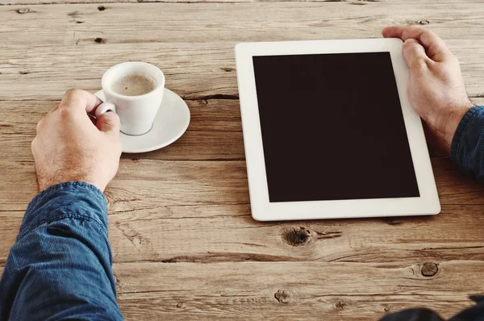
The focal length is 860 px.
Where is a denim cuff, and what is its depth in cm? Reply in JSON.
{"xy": [65, 206], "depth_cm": 80.8}
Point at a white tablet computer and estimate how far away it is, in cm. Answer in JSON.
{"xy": [332, 131], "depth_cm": 91.4}
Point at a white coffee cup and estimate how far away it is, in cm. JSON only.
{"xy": [132, 105], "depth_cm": 88.2}
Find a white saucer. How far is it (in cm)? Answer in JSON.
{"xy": [161, 125], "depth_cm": 93.8}
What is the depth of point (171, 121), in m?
0.94
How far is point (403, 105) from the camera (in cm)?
94.4
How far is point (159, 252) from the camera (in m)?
0.85
